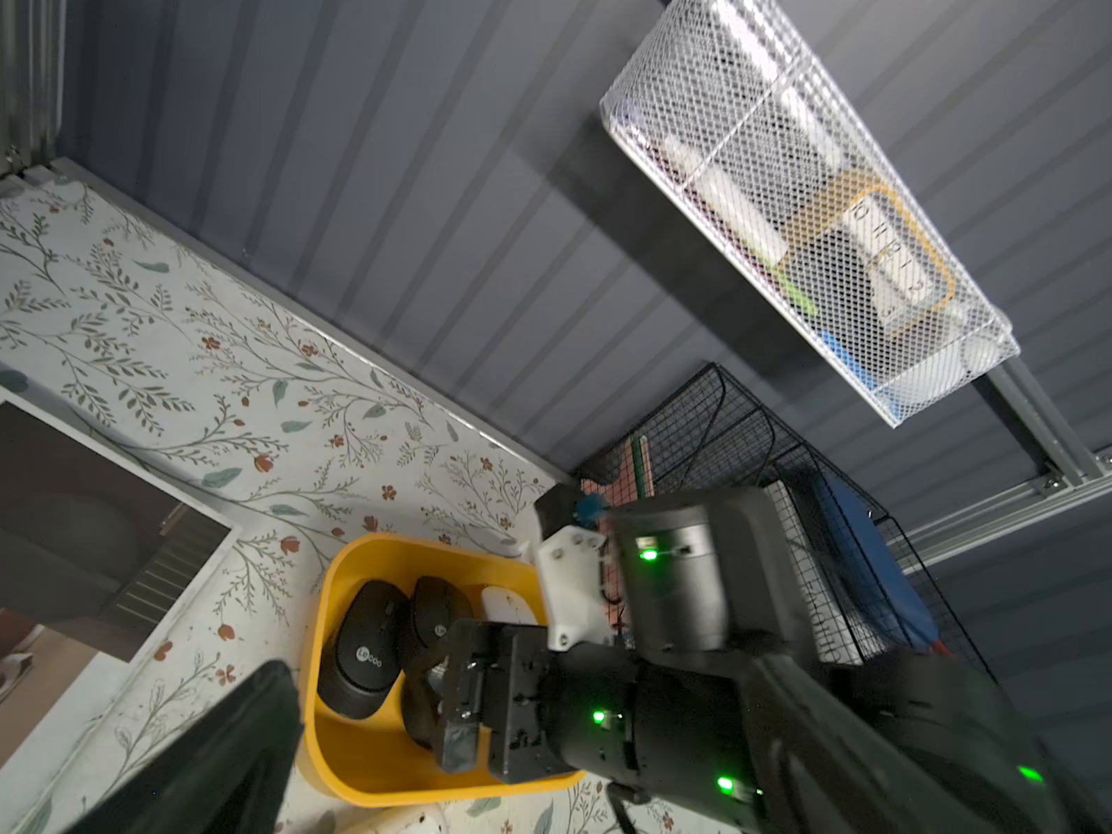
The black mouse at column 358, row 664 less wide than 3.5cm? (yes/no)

No

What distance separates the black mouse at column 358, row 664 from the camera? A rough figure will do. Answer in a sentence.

The black mouse at column 358, row 664 lies at roughly 0.34m from the camera.

